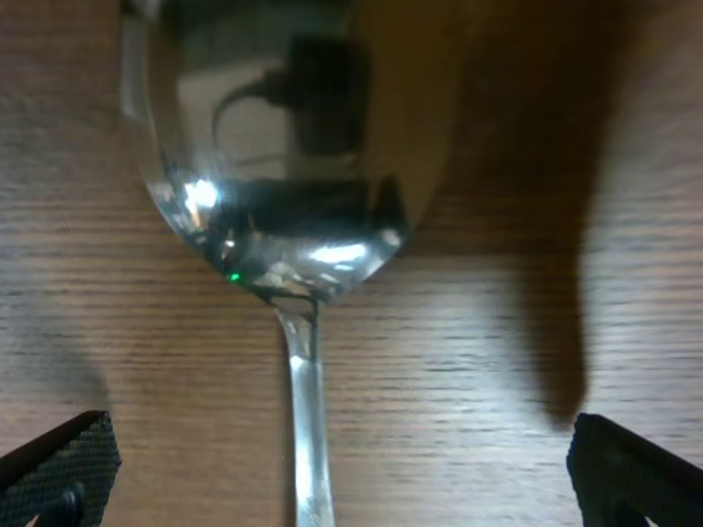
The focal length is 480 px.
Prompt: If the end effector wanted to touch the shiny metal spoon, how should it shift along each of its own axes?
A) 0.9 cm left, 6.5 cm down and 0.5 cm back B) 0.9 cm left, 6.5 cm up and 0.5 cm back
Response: B) 0.9 cm left, 6.5 cm up and 0.5 cm back

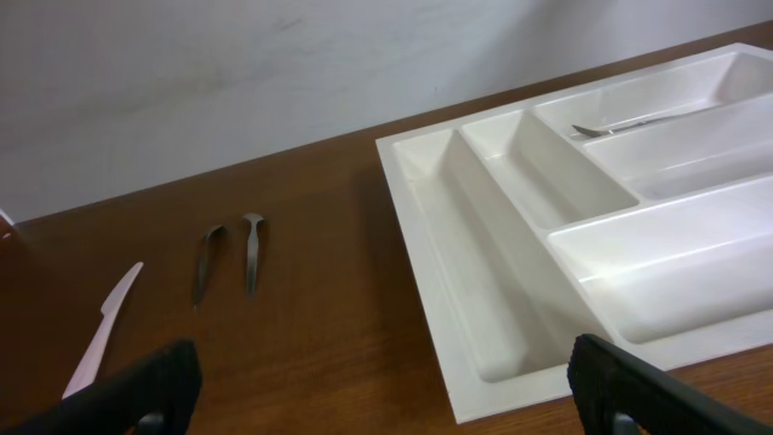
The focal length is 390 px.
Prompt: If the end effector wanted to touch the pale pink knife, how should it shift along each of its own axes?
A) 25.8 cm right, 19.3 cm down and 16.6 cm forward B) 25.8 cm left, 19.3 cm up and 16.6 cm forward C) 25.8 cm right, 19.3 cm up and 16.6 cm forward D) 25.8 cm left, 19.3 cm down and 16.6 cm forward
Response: D) 25.8 cm left, 19.3 cm down and 16.6 cm forward

